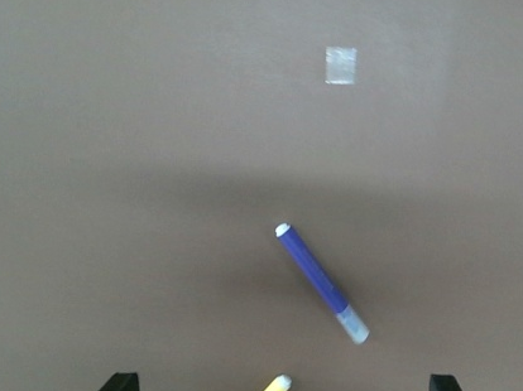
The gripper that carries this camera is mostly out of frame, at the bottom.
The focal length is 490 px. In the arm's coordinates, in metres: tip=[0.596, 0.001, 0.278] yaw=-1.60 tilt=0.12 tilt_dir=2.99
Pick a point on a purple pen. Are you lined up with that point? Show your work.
Purple pen: pixel (322, 283)
Spot straight below the gripper: (308, 205)
Offset right in the picture: about 0.011 m
Offset up in the picture: about -0.070 m
Picture right, in the arm's axes = (cos(yaw), sin(yaw)) = (cos(-1.60), sin(-1.60)) = (-0.029, -1.000)
Picture up, in the arm's axes = (-sin(yaw), cos(yaw)) = (1.000, -0.029)
Move = offset right * picture right + offset up * picture up = 0.011 * (-0.029, -1.000) + (-0.070) * (1.000, -0.029) = (-0.070, -0.009) m
New position = tip + move = (0.596, 0.001) + (-0.070, -0.009) = (0.526, -0.008) m
Distance to move = sqrt((-0.070)^2 + (-0.009)^2) = 0.071 m
Lined up (within 0.02 m)? 0.071 >= 0.02, so no
